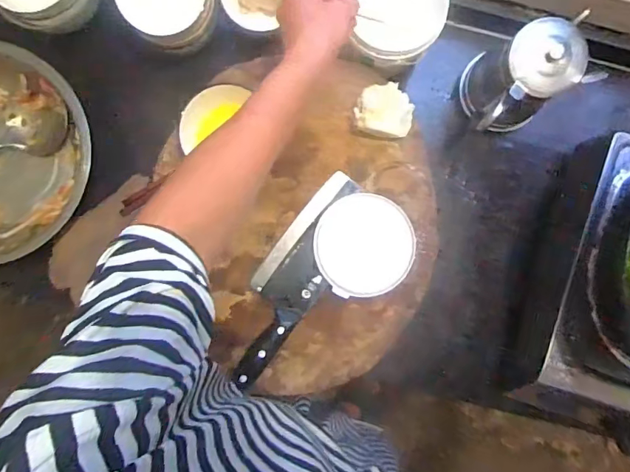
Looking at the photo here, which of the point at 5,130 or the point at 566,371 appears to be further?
the point at 5,130

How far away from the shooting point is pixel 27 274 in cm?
60.7

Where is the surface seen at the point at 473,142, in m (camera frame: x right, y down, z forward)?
(0.226, -0.133, 0.668)

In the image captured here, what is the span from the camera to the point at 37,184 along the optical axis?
67.8 cm

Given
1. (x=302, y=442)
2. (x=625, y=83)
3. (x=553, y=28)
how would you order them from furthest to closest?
(x=625, y=83) > (x=553, y=28) > (x=302, y=442)

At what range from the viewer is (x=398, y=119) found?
1.864ft

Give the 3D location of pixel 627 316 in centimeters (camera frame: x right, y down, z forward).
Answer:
(36.4, 9.4, 54.6)

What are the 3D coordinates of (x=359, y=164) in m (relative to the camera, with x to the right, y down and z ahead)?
(0.056, -0.091, 0.594)

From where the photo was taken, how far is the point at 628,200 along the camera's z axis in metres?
0.565

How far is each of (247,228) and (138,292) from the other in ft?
0.888

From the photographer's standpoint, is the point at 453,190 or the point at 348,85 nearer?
the point at 348,85

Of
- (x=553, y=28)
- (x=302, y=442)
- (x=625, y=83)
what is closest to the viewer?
(x=302, y=442)

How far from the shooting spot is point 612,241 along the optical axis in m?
0.567

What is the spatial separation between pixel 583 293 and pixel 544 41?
0.988 ft

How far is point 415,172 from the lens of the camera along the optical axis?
23.54 inches

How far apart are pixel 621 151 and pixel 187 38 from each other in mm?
563

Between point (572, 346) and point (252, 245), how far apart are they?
40.9 cm

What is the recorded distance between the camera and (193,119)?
551 millimetres

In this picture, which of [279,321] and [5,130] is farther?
[5,130]

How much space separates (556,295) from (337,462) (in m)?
0.356

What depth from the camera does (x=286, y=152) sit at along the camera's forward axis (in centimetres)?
60.0

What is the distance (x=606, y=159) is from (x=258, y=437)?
0.521 meters

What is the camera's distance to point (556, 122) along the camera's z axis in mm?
697
